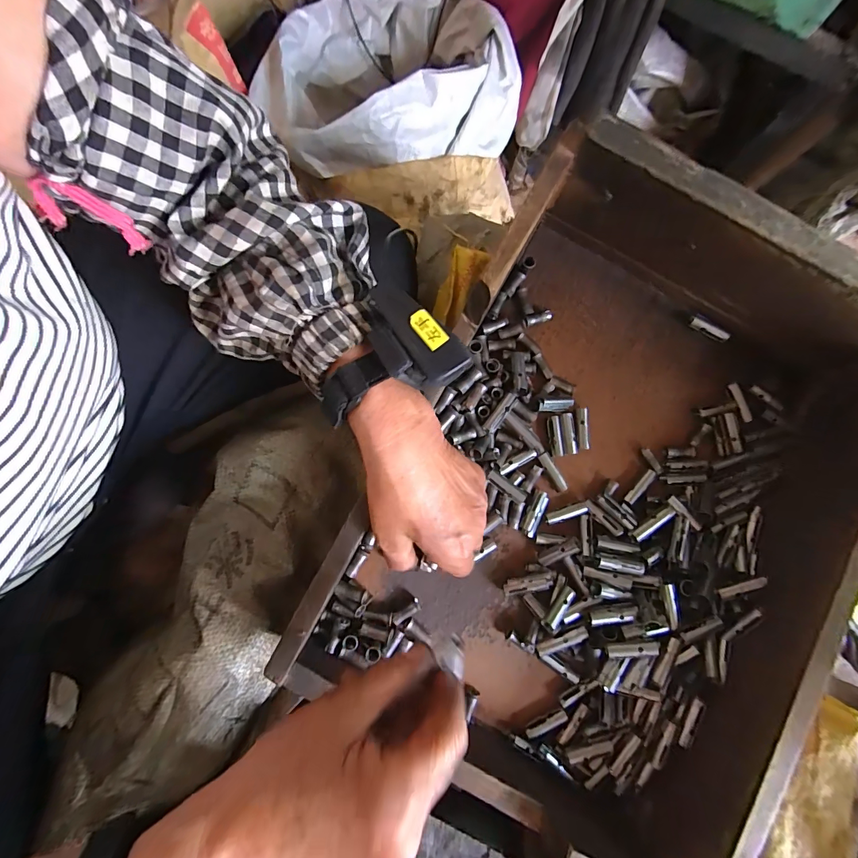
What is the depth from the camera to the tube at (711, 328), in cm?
37.8
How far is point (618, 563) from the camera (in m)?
0.324
